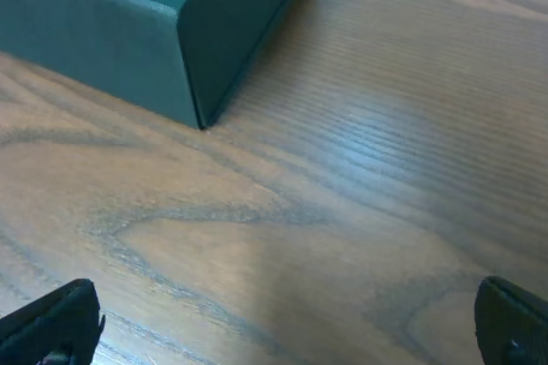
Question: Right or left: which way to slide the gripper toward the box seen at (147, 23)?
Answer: Left, I think.

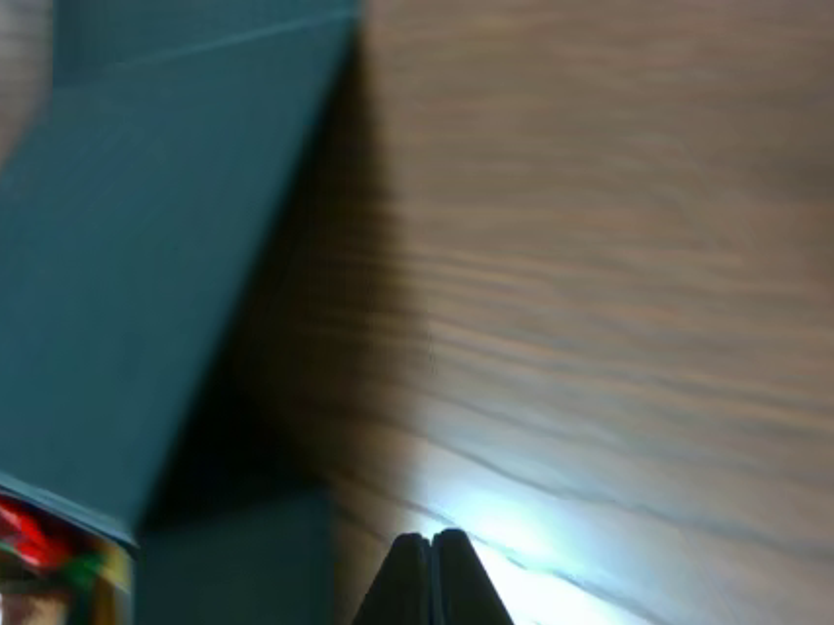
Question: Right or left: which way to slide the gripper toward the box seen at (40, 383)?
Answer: Left, I think.

